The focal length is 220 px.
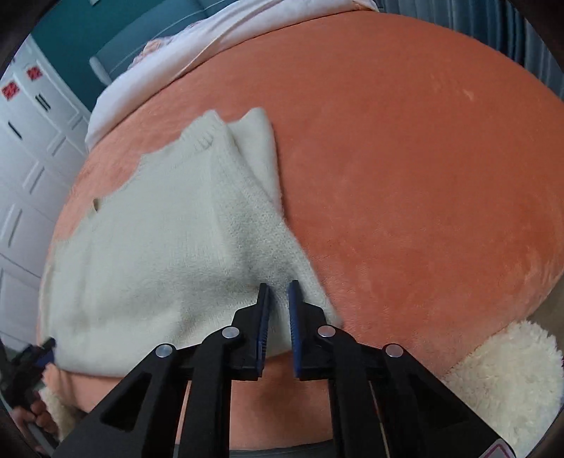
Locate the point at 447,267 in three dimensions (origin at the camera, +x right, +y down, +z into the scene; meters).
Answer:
(0.092, 0.017, 0.098)

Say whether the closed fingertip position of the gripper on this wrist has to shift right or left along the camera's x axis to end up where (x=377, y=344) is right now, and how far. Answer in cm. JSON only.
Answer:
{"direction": "right", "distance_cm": 4.6}

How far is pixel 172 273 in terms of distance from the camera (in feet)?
0.431

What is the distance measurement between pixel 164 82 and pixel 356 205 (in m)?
0.970

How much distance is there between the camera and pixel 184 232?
5.83 inches

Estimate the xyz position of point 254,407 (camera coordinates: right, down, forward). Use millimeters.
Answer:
(-16, 95, 94)

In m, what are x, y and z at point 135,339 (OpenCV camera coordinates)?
(-0.112, 0.078, 0.126)

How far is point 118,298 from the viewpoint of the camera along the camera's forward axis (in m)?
0.144

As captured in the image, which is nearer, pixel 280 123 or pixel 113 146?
pixel 280 123

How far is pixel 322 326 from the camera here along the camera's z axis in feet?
0.258

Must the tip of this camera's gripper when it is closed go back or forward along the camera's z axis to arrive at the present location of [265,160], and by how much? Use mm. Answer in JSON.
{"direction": "forward", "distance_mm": 35}

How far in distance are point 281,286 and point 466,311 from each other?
10.5 cm

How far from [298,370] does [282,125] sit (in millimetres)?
212

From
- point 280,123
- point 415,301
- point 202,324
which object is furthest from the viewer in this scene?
point 280,123

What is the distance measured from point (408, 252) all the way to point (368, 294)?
0.110 ft

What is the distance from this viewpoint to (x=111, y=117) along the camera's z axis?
656mm

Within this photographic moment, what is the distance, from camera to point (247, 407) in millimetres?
95

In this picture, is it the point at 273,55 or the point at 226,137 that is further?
the point at 273,55

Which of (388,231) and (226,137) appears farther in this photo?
(226,137)

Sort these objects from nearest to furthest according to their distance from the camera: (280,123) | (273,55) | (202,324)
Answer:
(202,324) < (280,123) < (273,55)

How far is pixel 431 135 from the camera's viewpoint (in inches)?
5.62

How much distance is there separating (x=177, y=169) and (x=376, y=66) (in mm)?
308

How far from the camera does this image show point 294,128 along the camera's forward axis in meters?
0.196

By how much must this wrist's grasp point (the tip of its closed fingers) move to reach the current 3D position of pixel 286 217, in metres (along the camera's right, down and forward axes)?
(0.001, -0.049, 0.019)

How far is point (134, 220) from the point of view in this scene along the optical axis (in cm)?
19.2

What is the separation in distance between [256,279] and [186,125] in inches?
12.31

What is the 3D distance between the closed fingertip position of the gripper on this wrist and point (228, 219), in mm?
58
